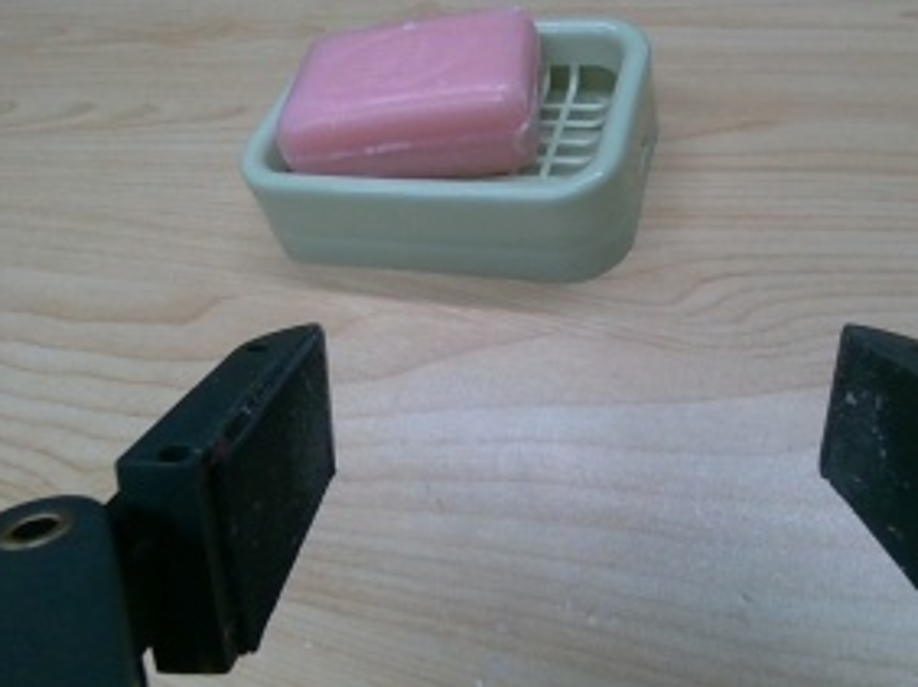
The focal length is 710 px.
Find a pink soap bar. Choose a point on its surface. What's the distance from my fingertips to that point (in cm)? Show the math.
Where the fingertips would meet: pixel (575, 382), depth ≈ 11.2 cm
Pink soap bar: pixel (411, 99), depth ≈ 20.2 cm
Forward = object depth - fingertip depth = 20.2 - 11.2 = 9.0 cm
Right of the fingertips ≈ -4.0 cm
Down from the fingertips ≈ -7.6 cm
Distance = √(forward² + right² + down²) = √(9.0² + (-4.0)² + (-7.6)²) = 12.4 cm
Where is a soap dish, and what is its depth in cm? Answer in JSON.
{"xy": [538, 223], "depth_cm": 19.3}
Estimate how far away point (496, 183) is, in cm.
19.3
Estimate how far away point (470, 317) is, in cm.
20.9
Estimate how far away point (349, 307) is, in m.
0.220
